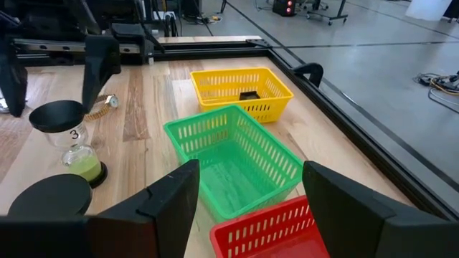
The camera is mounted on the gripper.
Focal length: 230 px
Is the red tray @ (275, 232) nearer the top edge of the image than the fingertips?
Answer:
no
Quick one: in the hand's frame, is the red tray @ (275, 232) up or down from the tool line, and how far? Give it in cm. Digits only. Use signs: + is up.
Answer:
-12.0
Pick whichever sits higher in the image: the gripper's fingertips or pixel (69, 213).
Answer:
the gripper's fingertips
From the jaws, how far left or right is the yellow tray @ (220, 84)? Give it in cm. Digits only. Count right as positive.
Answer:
-2.8
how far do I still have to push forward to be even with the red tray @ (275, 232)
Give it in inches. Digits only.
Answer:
3.3
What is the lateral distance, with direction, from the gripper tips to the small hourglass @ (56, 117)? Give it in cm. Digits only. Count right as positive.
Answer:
-17.9
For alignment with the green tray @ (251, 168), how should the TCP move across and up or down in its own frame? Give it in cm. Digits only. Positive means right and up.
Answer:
(1.9, -10.7)
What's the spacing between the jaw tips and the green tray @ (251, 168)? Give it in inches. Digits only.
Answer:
8.6
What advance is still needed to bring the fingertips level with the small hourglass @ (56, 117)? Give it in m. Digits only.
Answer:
0.118
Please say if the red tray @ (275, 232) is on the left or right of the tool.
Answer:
right
